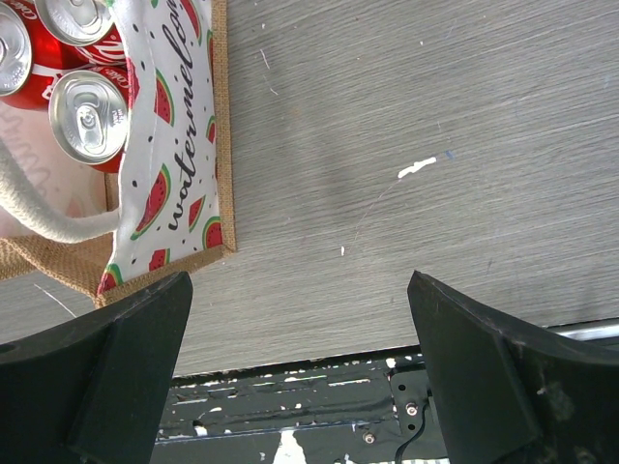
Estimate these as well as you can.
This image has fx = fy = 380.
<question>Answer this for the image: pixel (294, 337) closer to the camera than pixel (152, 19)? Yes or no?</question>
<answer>No.</answer>
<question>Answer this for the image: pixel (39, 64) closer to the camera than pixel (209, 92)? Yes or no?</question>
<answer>Yes.</answer>
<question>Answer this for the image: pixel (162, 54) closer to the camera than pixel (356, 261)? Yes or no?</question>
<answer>Yes.</answer>
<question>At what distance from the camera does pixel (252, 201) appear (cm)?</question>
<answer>33.4</answer>
